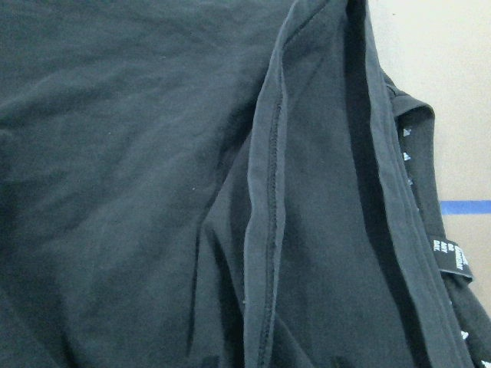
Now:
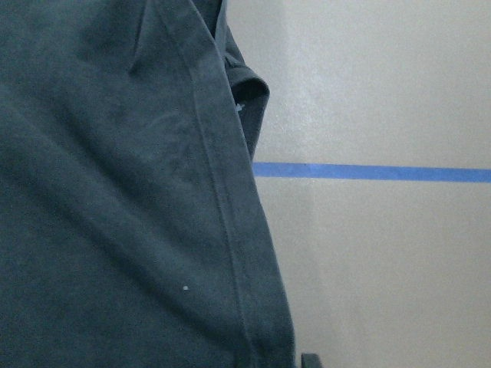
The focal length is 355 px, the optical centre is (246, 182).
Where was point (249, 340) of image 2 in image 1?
out of view
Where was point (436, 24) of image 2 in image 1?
out of view
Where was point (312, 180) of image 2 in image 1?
out of view
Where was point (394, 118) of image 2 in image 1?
out of view
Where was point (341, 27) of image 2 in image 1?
out of view
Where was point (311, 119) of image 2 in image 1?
out of view
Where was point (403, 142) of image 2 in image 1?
out of view
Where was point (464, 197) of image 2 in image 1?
out of view
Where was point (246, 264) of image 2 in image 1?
out of view
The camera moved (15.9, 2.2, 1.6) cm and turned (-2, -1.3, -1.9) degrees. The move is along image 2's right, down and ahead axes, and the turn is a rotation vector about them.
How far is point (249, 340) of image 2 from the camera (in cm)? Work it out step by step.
In image 1: out of view, so can't triangulate
Depth ≈ 16.4 cm
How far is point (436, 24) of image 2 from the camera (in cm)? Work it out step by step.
In image 1: out of view, so can't triangulate
Depth ≈ 29.5 cm
